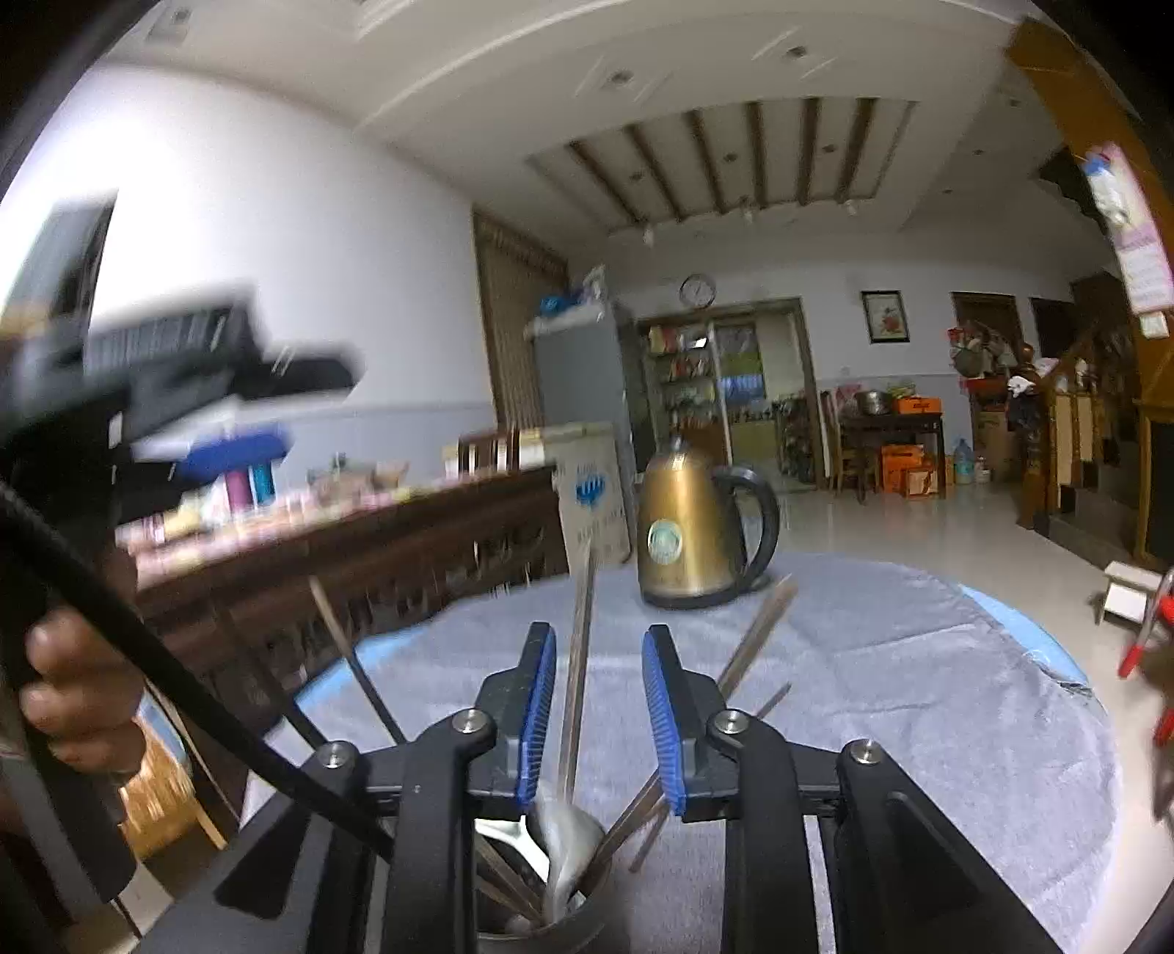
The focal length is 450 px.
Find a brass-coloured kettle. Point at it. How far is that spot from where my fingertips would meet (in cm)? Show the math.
Where the fingertips would meet: at (598, 641), depth ≈ 12.9 cm
Brass-coloured kettle: at (690, 544), depth ≈ 58.1 cm
Forward = object depth − fingertip depth = 58.1 − 12.9 = 45.2 cm
Right of the fingertips ≈ 12.4 cm
Down from the fingertips ≈ -0.1 cm
Straight-line distance = √(forward² + right² + down²) = √(45.2² + 12.4² + (-0.1)²) = 46.9 cm
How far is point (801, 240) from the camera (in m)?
3.643
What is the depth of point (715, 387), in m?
4.557
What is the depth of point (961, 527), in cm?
227.8
